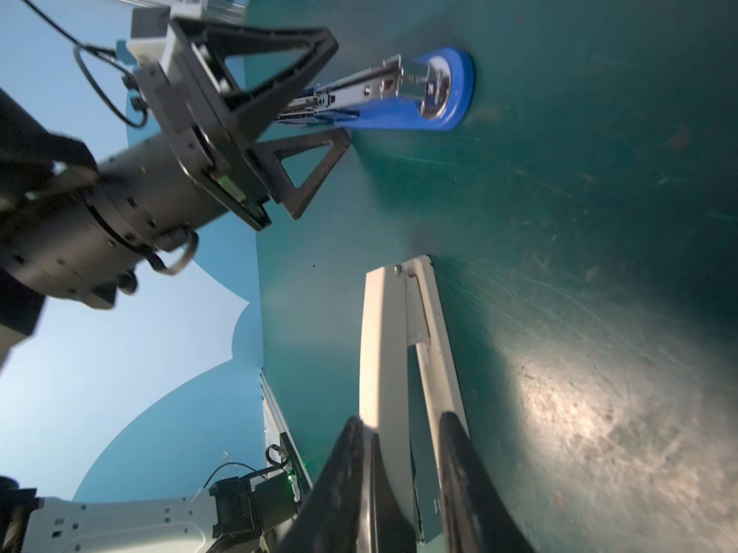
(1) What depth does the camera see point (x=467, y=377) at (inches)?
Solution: 6.8in.
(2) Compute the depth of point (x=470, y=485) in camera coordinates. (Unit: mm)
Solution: 68mm.
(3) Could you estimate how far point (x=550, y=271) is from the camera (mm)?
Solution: 122mm.
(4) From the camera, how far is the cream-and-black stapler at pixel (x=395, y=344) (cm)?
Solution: 17.4cm.
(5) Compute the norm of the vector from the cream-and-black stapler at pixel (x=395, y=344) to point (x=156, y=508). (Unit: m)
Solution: 0.430m.
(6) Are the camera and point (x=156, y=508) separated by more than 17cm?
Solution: Yes.
